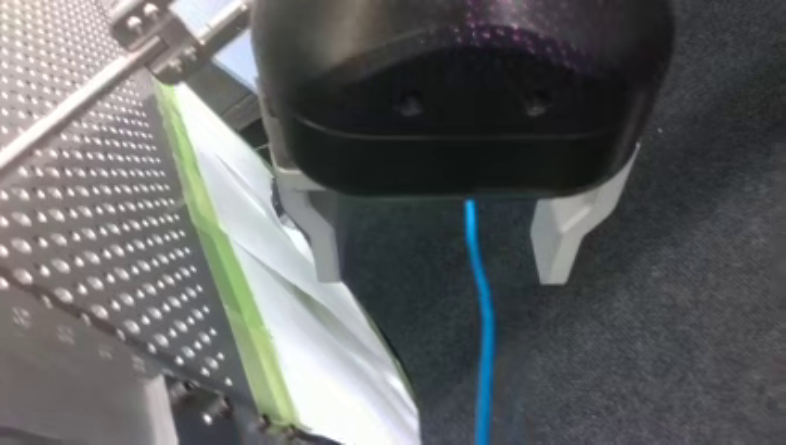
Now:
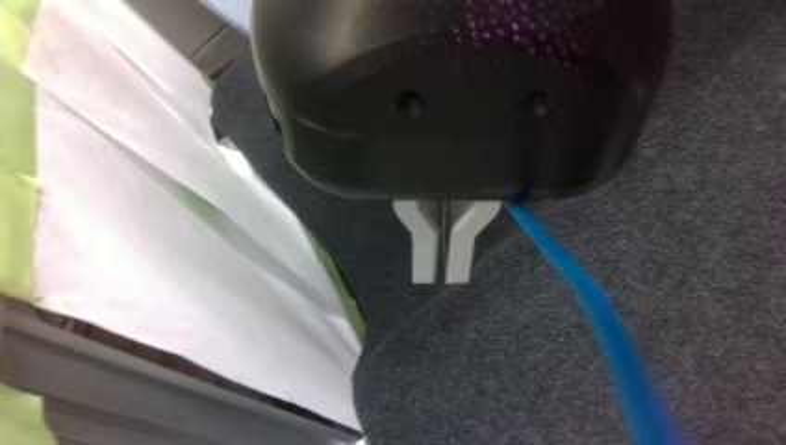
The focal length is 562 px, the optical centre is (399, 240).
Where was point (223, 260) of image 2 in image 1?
[338, 354]
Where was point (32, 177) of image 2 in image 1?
[263, 325]
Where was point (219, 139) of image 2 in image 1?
[280, 218]
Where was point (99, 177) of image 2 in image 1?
[277, 307]
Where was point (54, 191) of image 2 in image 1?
[273, 332]
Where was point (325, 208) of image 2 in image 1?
[372, 280]
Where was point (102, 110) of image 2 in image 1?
[248, 237]
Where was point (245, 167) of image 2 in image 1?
[304, 245]
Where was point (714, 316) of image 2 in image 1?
[704, 407]
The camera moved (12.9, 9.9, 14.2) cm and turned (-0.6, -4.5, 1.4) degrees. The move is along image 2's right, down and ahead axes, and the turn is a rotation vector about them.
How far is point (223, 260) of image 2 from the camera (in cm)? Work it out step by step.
Same point in image 1: (338, 354)
Lens distortion: small
Without the rotation = (338, 354) rotated by (0.6, 4.5, -1.4) degrees = (385, 348)
Disparity in x = 385 - 223 = 162 px
Pixels from centre = 385 - 399 = -14 px
Depth = (focal length · move right - pixels from centre · move ahead) / disparity = (562 · 12.9 - (-14) · 14.2) / 162 = (7249.8 - (-198.8)) / 162 = 7448.6 / 162 = 46.0 cm
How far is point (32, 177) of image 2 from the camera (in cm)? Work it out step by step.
Same point in image 1: (263, 325)
Lens distortion: small
Without the rotation = (263, 325) rotated by (0.6, 4.5, -1.4) degrees = (311, 320)
Disparity in x = 311 - 32 = 279 px
Pixels from centre = 311 - 399 = -88 px
Depth = (focal length · move right - pixels from centre · move ahead) / disparity = (562 · 12.9 - (-88) · 14.2) / 279 = (7249.8 - (-1249.6)) / 279 = 8499.4 / 279 = 30.5 cm
